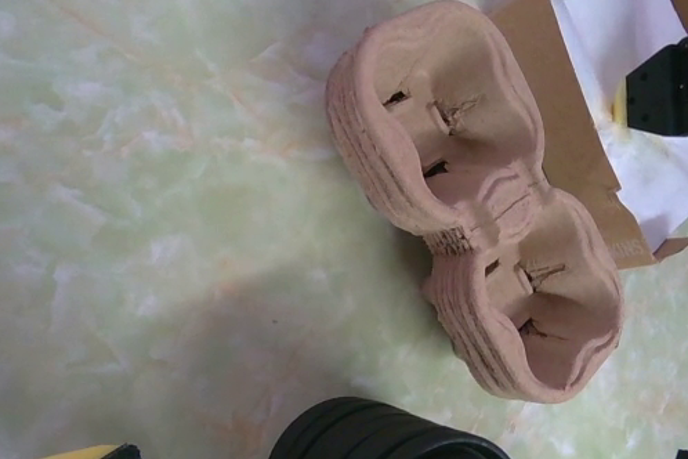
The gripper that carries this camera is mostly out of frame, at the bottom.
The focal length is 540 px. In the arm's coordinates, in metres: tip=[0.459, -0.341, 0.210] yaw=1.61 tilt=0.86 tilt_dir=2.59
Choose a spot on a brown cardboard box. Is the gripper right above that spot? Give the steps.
Brown cardboard box: pixel (578, 166)
Spot straight below the gripper: (184, 389)
Error right in the image ≈ 0.239 m
Error up in the image ≈ 0.151 m
Image right, in the arm's axes = (cos(yaw), sin(yaw)) = (cos(1.61), sin(1.61)) = (-0.039, 0.999)
Image up, in the arm's axes = (-sin(yaw), cos(yaw)) = (-0.999, -0.039)
Move = error right × image right + error up × image up = 0.239 × (-0.039, 0.999) + 0.151 × (-0.999, -0.039) = (-0.160, 0.233) m
New position = tip + move = (0.459, -0.341) + (-0.160, 0.233) = (0.299, -0.108) m
Length of the move = √((-0.160)² + 0.233²) = 0.283 m
Lined up (within 0.02 m)? 0.283 ≥ 0.02, so no
